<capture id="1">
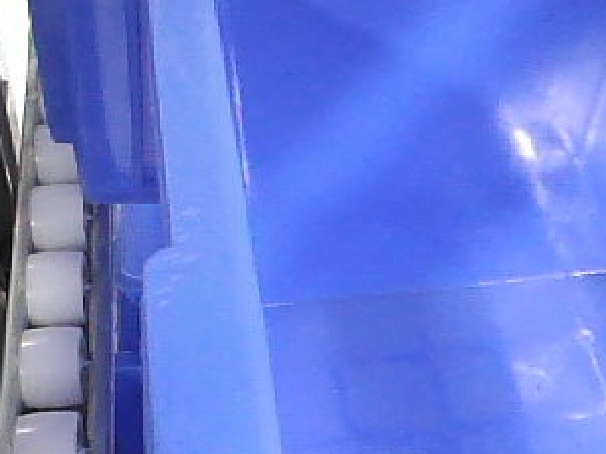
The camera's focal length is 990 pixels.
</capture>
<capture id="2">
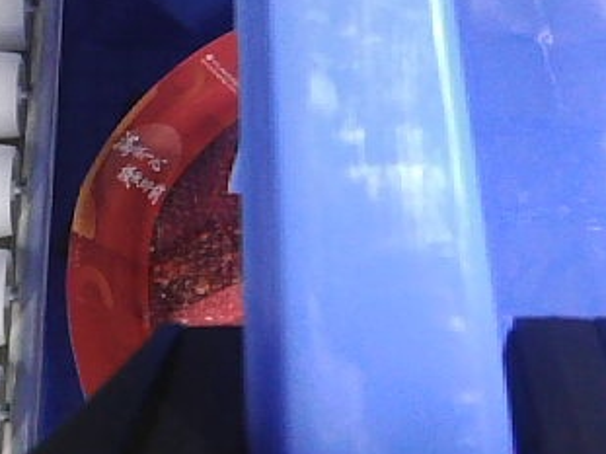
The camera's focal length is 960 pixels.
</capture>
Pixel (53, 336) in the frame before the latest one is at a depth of 40 cm.
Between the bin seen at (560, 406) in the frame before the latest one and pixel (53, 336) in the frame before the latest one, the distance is 20 cm.
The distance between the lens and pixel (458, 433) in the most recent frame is 8 cm.
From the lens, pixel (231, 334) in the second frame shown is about 11 cm away.
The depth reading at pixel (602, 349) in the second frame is 10 cm.
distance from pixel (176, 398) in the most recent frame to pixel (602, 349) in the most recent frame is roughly 4 cm
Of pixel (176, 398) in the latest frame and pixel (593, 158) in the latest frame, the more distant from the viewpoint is pixel (593, 158) in the latest frame.
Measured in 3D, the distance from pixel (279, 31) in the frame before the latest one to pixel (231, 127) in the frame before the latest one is 8 cm.
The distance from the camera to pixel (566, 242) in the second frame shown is 29 cm.
